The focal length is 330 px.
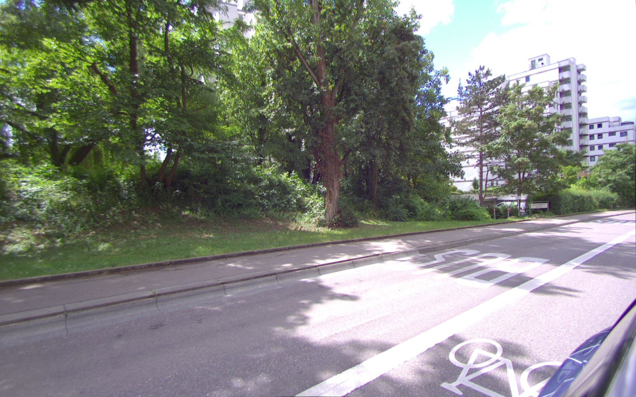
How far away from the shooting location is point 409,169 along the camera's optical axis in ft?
68.9

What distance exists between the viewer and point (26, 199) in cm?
1032

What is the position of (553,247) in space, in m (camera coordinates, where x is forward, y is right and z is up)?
(9.62, 7.02, -1.48)

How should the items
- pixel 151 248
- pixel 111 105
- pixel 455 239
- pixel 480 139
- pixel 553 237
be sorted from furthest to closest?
pixel 480 139
pixel 553 237
pixel 455 239
pixel 111 105
pixel 151 248

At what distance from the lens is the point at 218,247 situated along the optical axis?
791 centimetres

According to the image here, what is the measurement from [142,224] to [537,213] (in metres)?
25.1

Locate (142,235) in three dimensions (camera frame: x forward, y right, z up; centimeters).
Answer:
(992, -517, -119)

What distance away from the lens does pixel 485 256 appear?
8247 millimetres

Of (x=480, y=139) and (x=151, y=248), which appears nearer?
(x=151, y=248)

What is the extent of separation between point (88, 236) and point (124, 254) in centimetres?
326

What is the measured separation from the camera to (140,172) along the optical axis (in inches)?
507

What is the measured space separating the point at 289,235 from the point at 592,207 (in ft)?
110

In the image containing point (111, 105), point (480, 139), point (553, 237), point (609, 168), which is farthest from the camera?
point (609, 168)

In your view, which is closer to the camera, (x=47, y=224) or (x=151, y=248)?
(x=151, y=248)

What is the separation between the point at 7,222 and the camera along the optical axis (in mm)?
9174

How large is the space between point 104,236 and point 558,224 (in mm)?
20246

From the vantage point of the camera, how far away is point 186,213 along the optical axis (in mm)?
12298

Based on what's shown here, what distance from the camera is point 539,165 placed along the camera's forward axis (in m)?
23.9

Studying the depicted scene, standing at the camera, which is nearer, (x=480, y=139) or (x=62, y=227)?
(x=62, y=227)

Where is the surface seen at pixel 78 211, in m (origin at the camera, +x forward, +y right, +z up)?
(10.58, -7.57, -0.51)

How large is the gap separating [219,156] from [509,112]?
21224 millimetres

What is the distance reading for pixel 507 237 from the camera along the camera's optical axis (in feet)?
39.8

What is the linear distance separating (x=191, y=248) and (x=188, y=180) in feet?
22.8
